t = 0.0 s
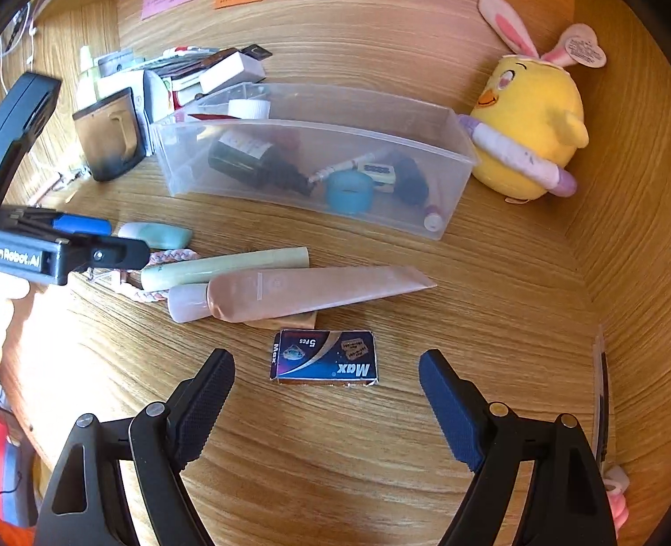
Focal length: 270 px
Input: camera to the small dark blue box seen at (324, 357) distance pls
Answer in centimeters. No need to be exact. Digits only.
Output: 13
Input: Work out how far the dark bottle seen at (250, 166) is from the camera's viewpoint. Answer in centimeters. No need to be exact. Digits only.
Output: 19
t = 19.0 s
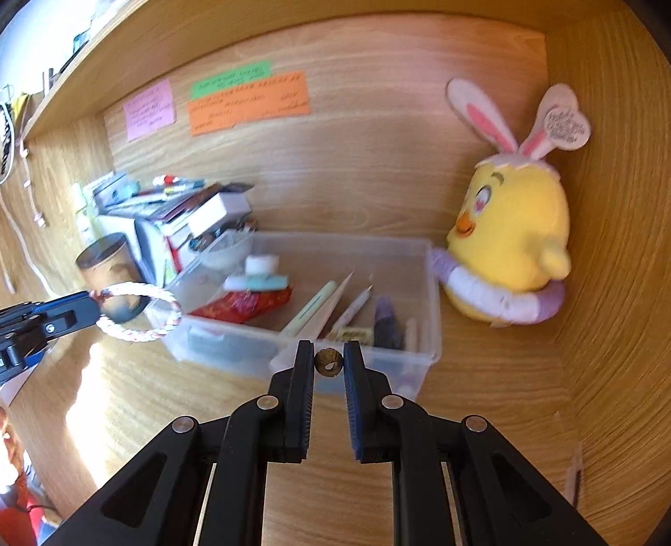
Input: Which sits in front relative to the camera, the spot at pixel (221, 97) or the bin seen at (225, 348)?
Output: bin seen at (225, 348)
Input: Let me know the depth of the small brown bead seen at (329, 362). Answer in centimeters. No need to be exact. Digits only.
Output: 12
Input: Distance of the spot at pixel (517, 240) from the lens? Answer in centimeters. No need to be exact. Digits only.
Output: 19
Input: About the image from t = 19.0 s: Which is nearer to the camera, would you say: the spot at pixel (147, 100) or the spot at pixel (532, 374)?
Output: spot at pixel (532, 374)
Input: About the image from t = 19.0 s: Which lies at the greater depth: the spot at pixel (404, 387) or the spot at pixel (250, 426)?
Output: spot at pixel (404, 387)
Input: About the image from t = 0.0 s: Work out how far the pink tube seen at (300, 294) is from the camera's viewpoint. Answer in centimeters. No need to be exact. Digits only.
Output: 14
